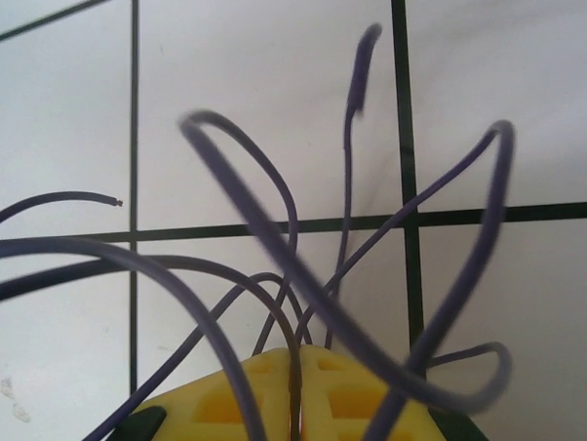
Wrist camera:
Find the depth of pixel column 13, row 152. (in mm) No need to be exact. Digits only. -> 174
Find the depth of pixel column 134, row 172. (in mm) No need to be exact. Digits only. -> 145
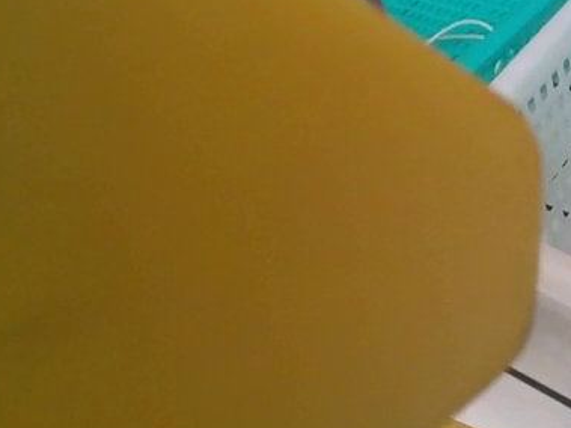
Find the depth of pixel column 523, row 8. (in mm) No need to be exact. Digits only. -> 292
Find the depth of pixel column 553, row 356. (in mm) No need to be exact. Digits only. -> 281
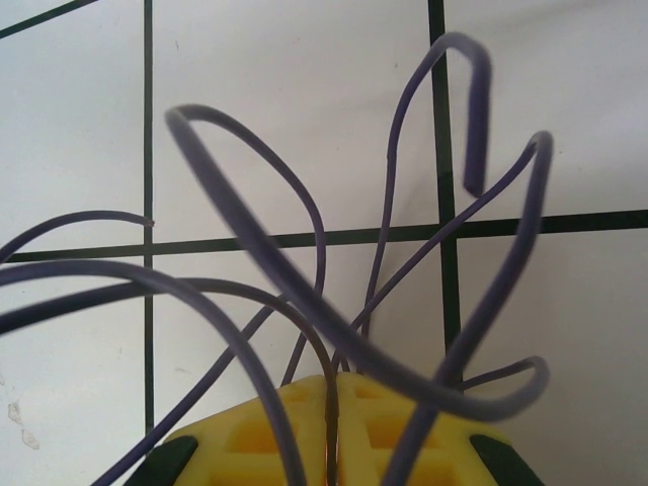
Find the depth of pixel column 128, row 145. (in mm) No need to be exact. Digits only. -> 144
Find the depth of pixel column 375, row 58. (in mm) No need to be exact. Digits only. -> 110
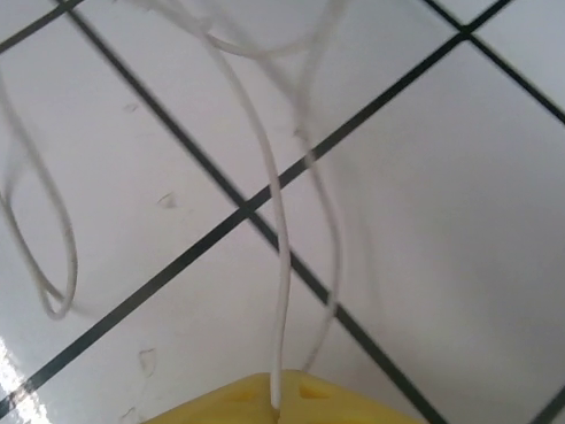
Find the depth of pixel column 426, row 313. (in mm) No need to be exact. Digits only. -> 132
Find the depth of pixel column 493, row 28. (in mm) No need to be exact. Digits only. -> 164
